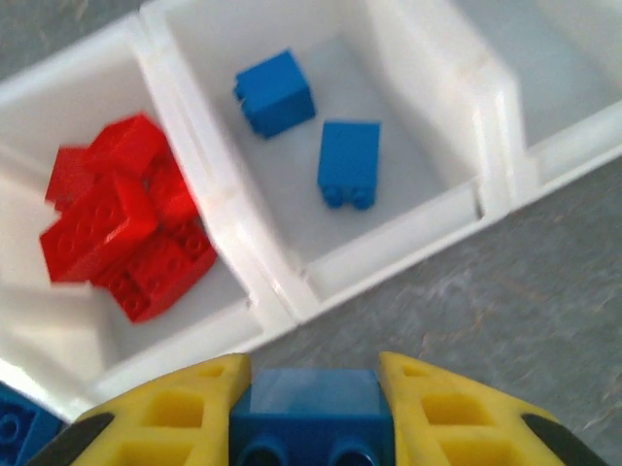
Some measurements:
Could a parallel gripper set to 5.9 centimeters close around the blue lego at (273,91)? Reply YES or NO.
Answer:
YES
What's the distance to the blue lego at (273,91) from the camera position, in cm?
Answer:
22.8 centimeters
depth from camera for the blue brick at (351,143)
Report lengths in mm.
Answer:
208 millimeters
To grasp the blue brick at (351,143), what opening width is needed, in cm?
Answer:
3.2 centimeters
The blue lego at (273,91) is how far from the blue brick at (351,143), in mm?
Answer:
60 millimeters
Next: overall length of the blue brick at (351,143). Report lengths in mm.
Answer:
45 millimeters
